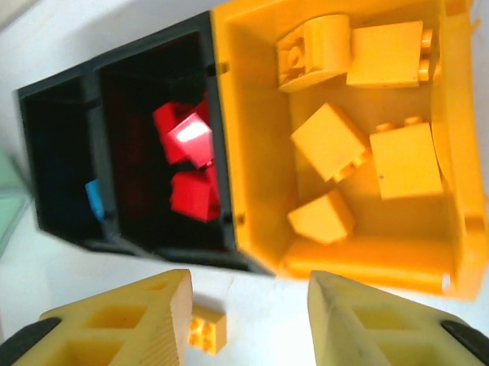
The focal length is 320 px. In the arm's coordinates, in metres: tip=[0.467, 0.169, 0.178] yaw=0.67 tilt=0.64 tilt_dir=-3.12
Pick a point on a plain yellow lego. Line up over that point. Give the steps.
Plain yellow lego: pixel (329, 139)
Where the gripper would land: (359, 202)
Gap right in the image ≈ -0.012 m
Gap up in the image ≈ 0.043 m
Image right, in the arm's axes = (cos(yaw), sin(yaw)) = (cos(0.67), sin(0.67)) = (0.784, 0.621)
Image up, in the arm's axes = (-sin(yaw), cos(yaw)) = (-0.621, 0.784)
Move = gap right · image right + gap up · image up = -0.012 · (0.784, 0.621) + 0.043 · (-0.621, 0.784) = (-0.036, 0.026) m
Target = tip + move = (0.467, 0.169) + (-0.036, 0.026) = (0.431, 0.195) m
Length of the move = √((-0.036)² + 0.026²) = 0.044 m
Lined up before moving (within 0.02 m)? 0.044 ≥ 0.02, so no
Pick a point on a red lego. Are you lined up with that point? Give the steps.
Red lego: pixel (194, 199)
Where the gripper would land: (359, 202)
Gap right in the image ≈ -0.124 m
Gap up in the image ≈ -0.007 m
Image right, in the arm's axes = (cos(yaw), sin(yaw)) = (cos(0.67), sin(0.67)) = (0.784, 0.621)
Image up, in the arm's axes = (-sin(yaw), cos(yaw)) = (-0.621, 0.784)
Move = gap right · image right + gap up · image up = -0.124 · (0.784, 0.621) + (-0.007) · (-0.621, 0.784) = (-0.093, -0.082) m
Target = tip + move = (0.467, 0.169) + (-0.093, -0.082) = (0.374, 0.087) m
Length of the move = √((-0.093)² + (-0.082)²) = 0.124 m
Lined up (within 0.02 m)? 0.124 ≥ 0.02, so no
